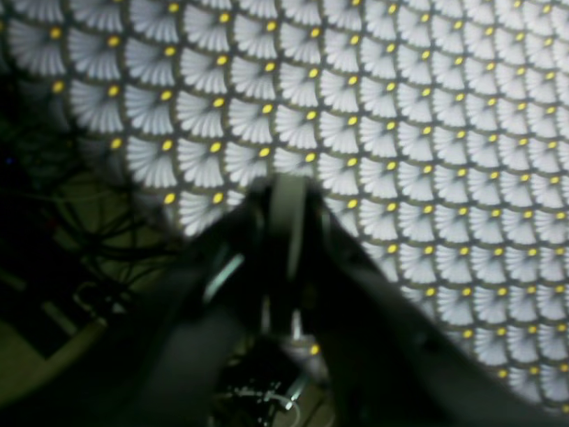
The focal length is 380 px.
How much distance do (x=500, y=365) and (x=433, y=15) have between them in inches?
9.84

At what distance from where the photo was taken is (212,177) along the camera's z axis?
0.702 feet

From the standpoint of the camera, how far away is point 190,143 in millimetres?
212

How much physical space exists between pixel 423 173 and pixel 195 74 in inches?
6.27

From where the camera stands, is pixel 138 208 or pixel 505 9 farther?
pixel 505 9

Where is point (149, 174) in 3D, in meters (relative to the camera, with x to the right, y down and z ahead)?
(-0.072, -0.021, 0.202)

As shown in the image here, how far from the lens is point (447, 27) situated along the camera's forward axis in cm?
28.4

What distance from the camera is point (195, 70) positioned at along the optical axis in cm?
21.9

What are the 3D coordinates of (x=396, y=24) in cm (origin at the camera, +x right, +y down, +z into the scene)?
(7.8, -13.2, 26.9)

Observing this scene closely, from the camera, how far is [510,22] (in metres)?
0.304

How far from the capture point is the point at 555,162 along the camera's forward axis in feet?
0.963

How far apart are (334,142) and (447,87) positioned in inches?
4.02

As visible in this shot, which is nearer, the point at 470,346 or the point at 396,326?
the point at 396,326

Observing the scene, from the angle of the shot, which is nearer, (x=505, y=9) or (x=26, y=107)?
(x=26, y=107)

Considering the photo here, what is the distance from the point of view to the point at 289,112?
23.5 centimetres

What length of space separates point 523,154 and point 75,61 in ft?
0.992

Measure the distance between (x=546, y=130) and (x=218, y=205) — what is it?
259mm

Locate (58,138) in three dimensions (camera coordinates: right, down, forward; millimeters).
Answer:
(-118, -39, 197)

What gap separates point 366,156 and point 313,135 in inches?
1.50

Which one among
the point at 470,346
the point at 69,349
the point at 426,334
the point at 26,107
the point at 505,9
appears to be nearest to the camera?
the point at 426,334

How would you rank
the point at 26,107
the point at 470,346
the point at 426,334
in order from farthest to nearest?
1. the point at 470,346
2. the point at 26,107
3. the point at 426,334

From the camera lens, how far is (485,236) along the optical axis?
265 millimetres

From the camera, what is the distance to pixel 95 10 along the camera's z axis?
0.679ft
